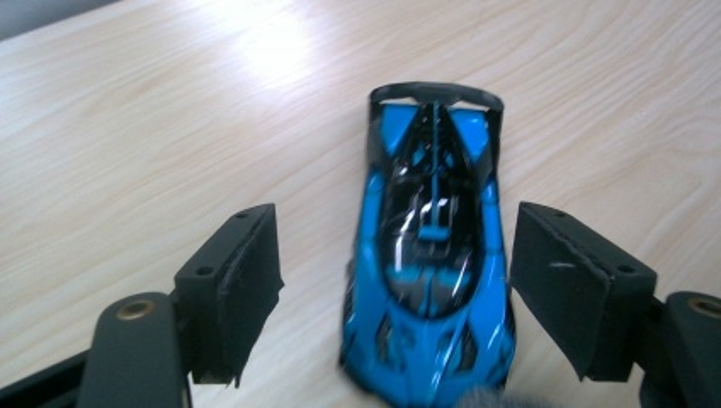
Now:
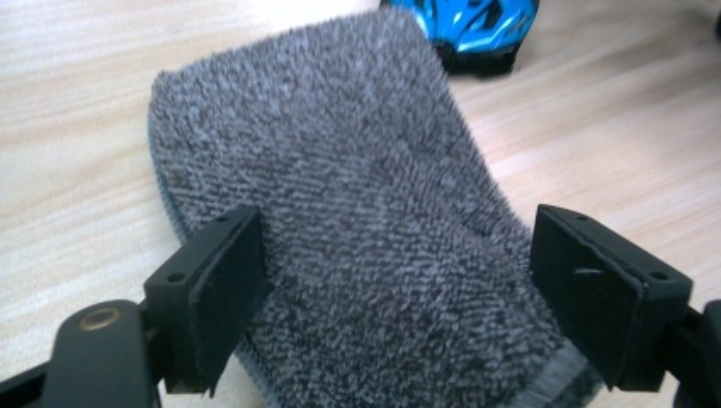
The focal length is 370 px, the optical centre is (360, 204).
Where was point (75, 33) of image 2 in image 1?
out of view
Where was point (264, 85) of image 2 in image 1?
out of view
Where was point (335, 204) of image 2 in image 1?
out of view
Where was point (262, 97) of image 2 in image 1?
out of view
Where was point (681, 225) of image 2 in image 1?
out of view
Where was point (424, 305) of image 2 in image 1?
out of view
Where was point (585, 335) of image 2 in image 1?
on the gripper
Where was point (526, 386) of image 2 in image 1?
out of view
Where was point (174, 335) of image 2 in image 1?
on the gripper
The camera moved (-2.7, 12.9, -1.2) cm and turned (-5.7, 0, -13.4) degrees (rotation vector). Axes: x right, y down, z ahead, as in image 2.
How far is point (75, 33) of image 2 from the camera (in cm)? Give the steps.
Match in image 1: out of view, so can't triangulate
Estimated depth ≈ 15.6 cm
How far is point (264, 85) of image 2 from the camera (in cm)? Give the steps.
Match in image 1: out of view, so can't triangulate
Estimated depth ≈ 11.6 cm
